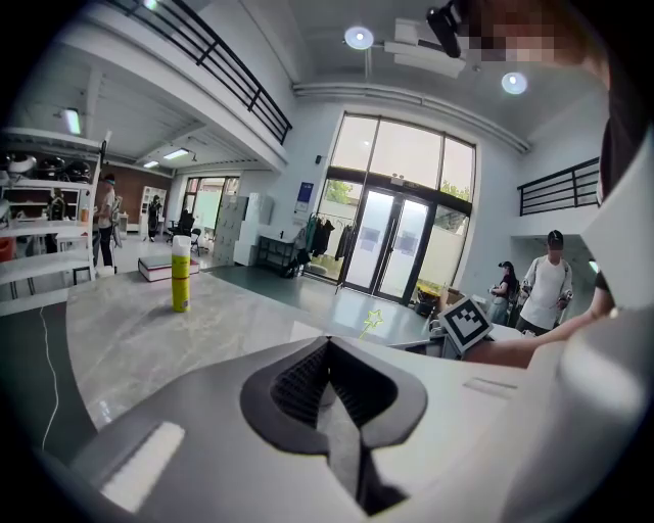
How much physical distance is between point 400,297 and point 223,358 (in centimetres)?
369.4

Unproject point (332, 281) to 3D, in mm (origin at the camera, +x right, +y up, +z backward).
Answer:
(156, -501, -3630)

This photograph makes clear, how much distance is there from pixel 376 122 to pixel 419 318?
476.9cm

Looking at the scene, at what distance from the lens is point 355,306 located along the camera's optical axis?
2727mm

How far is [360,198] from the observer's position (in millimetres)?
3306

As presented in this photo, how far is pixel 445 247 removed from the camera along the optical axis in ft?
9.812

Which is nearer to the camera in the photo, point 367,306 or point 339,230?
point 367,306

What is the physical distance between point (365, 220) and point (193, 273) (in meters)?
3.279

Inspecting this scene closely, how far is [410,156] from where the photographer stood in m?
2.963

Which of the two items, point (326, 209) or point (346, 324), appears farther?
point (326, 209)

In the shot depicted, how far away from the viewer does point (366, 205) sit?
3315mm

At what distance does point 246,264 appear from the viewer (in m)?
3.239

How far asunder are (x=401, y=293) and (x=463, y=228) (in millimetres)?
2155

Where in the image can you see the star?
[372, 320]

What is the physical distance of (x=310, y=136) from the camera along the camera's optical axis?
313.0 centimetres

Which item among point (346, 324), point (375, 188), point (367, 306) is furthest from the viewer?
point (375, 188)

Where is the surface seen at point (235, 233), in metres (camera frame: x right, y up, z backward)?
(-2.144, 0.642, -3.323)

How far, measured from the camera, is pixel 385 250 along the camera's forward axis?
331.7 cm
